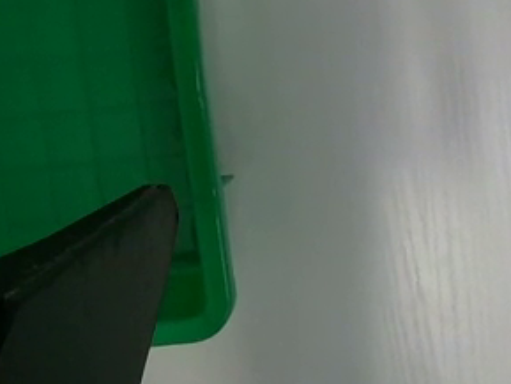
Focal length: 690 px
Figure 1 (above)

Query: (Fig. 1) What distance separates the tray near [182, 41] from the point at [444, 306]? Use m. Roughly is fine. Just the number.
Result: 0.19
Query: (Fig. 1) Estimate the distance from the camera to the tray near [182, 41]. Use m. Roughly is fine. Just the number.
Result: 0.30
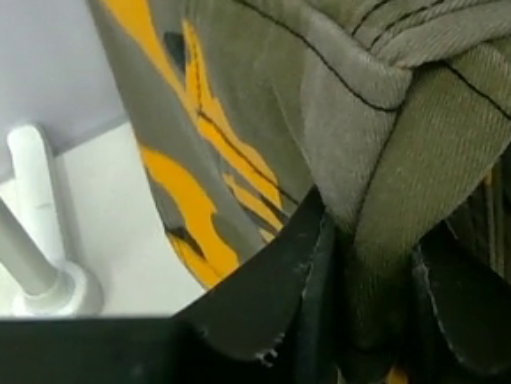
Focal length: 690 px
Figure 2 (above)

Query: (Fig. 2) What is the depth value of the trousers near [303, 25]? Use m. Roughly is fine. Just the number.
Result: 0.12
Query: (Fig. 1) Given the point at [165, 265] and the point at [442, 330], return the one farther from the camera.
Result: point at [442, 330]
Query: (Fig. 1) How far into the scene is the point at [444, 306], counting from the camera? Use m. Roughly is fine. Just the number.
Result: 0.35
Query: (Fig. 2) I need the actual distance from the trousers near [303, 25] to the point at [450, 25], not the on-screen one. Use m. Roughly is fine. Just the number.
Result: 0.03
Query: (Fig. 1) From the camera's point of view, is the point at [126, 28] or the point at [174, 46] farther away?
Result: point at [126, 28]
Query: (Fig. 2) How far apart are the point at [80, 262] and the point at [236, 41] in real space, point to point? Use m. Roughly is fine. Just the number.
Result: 0.47
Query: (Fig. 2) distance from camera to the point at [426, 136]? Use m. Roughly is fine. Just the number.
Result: 0.10
